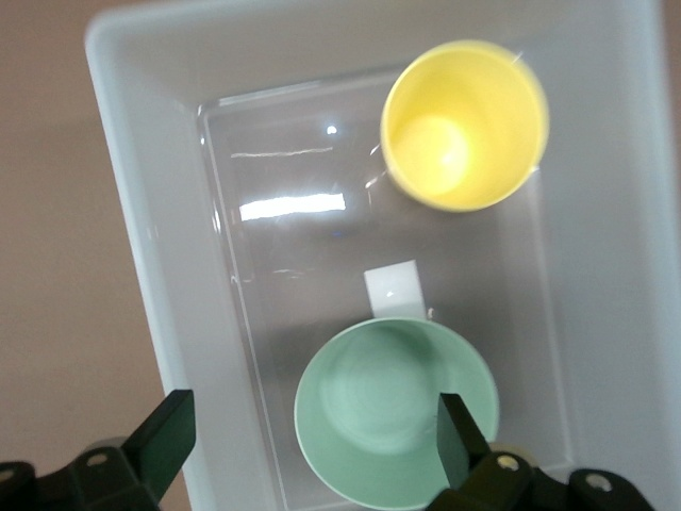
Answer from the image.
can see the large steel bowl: No
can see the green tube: No
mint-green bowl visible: Yes
